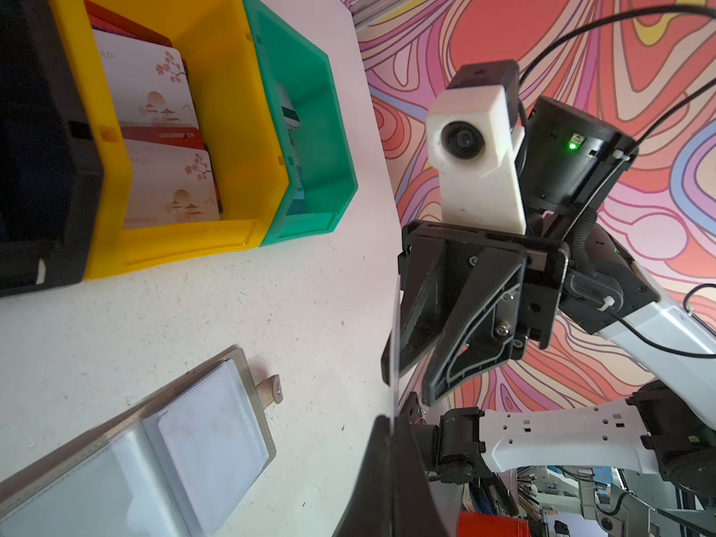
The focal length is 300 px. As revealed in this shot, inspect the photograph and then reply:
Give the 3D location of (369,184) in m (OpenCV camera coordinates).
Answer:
(0.026, -0.152, 0.577)

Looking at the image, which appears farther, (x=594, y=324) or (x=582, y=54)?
(x=582, y=54)

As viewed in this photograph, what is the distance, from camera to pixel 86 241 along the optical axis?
15.7 centimetres

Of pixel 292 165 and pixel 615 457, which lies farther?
pixel 615 457

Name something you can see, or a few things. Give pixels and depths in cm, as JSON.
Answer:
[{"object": "yellow bin", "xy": [235, 117], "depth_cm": 24.7}]

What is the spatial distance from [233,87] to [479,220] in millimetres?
210

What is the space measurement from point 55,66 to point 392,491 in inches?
7.54

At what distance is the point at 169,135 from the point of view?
0.23m

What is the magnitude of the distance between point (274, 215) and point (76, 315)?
0.13 m

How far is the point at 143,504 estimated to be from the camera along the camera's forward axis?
0.20 m

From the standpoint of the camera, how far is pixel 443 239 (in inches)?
6.82

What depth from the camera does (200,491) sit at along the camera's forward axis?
222 millimetres

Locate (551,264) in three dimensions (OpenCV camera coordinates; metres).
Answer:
(0.107, -0.002, 0.155)

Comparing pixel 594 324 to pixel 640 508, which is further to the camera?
pixel 640 508

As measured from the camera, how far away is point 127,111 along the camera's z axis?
21.5 cm

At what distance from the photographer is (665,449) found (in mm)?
286

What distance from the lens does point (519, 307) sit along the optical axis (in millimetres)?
168

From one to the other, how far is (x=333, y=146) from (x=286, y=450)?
0.30 meters
